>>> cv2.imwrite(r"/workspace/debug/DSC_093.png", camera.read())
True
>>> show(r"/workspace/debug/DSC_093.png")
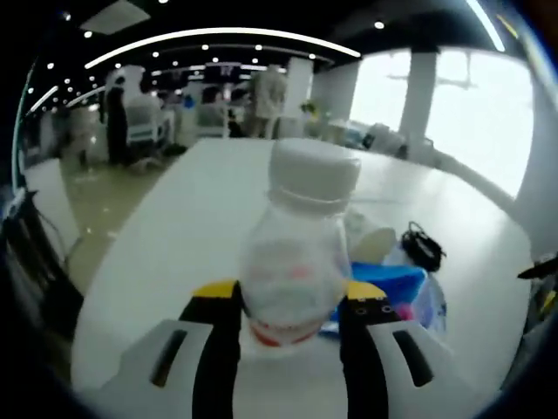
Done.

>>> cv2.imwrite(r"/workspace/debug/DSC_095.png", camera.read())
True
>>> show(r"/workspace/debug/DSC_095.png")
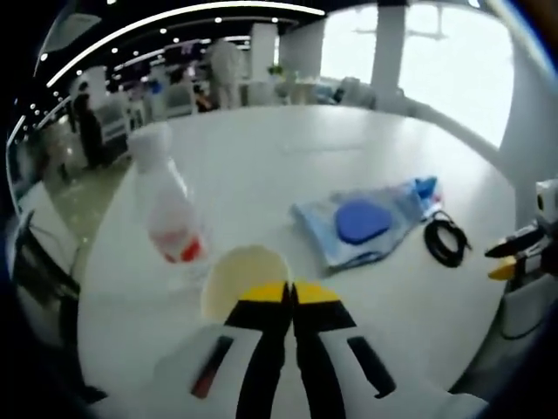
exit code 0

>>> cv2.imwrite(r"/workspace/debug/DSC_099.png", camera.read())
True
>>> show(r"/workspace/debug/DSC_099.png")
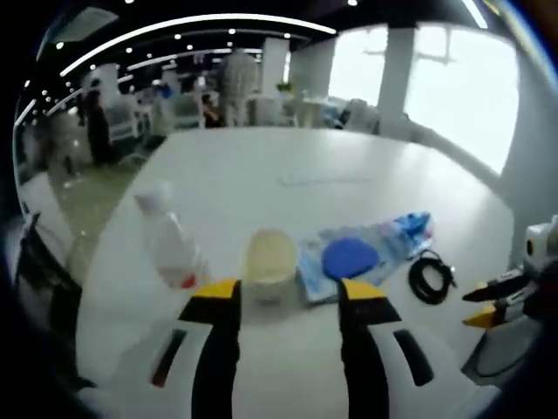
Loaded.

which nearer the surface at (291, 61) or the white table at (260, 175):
The white table at (260, 175).
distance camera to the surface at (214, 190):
41.4 cm.
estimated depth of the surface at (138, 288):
19.0 cm.
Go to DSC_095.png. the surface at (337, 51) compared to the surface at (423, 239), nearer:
The surface at (423, 239).
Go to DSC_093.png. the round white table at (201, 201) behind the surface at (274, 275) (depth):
26.8 cm.
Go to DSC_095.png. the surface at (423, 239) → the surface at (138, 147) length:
38.0 cm.
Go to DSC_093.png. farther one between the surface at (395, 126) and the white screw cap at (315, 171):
The surface at (395, 126).
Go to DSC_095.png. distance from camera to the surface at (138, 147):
8.2 cm.
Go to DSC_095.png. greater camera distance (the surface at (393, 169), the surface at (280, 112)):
The surface at (280, 112).
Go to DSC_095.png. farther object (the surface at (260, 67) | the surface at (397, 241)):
The surface at (260, 67).
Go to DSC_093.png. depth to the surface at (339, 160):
5.2 cm.
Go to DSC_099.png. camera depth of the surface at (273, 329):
19.0 cm.
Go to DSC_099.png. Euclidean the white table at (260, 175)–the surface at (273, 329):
38.7 cm.
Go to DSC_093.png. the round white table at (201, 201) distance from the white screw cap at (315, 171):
33.1 cm.
